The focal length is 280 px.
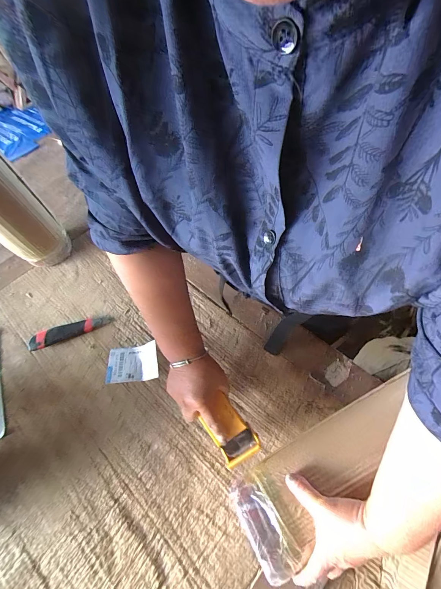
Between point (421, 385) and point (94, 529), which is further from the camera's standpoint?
point (94, 529)

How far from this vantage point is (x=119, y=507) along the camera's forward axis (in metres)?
0.47

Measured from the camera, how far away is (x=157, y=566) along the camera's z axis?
431 mm

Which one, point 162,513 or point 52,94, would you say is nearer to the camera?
point 52,94

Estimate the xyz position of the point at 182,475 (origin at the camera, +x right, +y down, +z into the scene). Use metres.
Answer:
(-0.068, 0.325, 0.494)

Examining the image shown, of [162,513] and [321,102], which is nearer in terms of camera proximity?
[321,102]

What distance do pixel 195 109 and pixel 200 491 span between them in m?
0.55

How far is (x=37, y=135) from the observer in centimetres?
209.4

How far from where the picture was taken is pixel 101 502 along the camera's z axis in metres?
0.47

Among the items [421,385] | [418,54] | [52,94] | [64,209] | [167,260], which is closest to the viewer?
[418,54]

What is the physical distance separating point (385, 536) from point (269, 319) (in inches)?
15.96

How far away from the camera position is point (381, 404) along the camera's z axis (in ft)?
1.50

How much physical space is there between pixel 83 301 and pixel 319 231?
63.8cm

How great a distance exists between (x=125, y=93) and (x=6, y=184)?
0.52m

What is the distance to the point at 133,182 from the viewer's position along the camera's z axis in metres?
0.23

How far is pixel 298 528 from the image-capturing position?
35.2cm

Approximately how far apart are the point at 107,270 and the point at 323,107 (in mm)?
678

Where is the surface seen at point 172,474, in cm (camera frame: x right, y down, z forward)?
(-8.6, 32.3, 49.6)

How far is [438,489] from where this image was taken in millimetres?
261

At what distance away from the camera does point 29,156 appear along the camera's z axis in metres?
1.99

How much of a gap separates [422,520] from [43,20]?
0.49 metres

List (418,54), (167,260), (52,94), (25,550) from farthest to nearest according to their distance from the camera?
(25,550), (167,260), (52,94), (418,54)

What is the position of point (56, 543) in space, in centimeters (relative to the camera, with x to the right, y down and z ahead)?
(-26.5, 40.3, 44.5)
